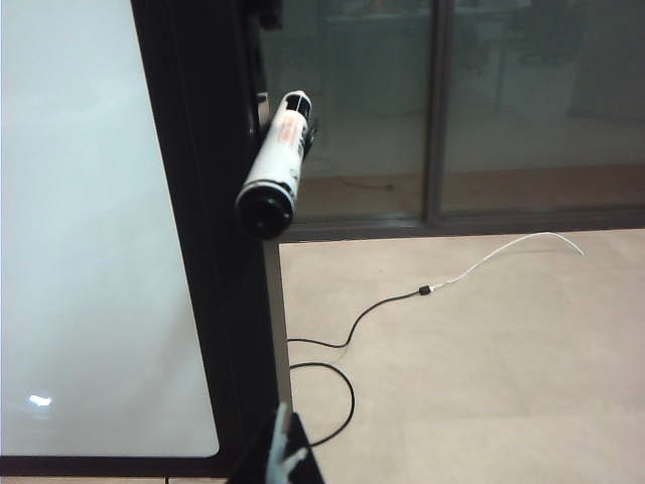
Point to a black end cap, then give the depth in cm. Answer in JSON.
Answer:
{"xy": [266, 211], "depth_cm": 11.8}

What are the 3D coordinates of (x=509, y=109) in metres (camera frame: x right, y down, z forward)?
(0.677, -0.490, 1.721)

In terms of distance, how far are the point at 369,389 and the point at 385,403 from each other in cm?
6.0

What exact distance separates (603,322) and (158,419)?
1.501 metres

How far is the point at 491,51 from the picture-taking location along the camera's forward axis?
1621 millimetres

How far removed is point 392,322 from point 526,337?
39.3 cm

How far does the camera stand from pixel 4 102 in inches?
6.29

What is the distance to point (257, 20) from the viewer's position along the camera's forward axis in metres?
0.149

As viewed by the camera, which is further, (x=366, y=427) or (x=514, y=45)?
(x=514, y=45)

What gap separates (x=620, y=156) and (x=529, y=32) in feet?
2.075

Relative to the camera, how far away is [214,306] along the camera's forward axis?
0.624 feet

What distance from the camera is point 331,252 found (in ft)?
6.045

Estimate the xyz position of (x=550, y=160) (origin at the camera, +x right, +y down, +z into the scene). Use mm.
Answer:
(878, -314, 1818)

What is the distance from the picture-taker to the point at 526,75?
65.32 inches

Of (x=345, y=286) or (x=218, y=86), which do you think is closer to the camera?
(x=218, y=86)

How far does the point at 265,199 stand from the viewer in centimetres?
11.7

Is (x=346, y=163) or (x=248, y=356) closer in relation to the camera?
(x=248, y=356)

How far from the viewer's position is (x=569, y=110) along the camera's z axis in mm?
1720
